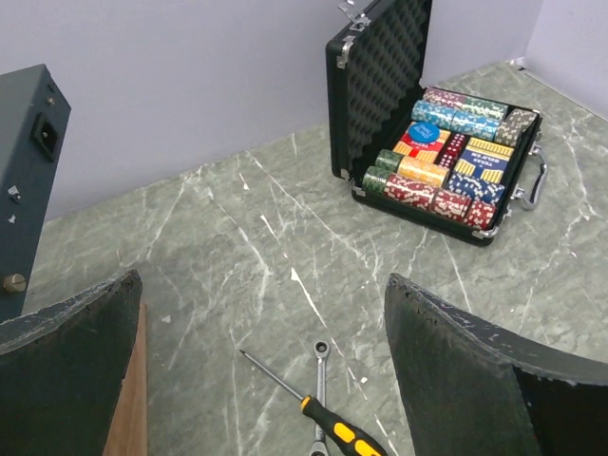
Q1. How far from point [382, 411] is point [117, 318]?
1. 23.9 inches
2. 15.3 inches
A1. 2. 15.3 inches

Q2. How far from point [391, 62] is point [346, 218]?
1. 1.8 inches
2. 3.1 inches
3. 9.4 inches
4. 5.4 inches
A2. 3. 9.4 inches

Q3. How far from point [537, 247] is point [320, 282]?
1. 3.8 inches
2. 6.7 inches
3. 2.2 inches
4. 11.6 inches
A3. 4. 11.6 inches

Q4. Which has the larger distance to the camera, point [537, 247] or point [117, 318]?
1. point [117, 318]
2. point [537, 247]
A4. 2. point [537, 247]

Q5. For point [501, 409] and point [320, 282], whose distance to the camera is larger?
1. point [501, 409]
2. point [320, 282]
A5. 2. point [320, 282]

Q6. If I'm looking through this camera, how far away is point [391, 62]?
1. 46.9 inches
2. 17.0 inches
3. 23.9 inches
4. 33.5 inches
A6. 3. 23.9 inches

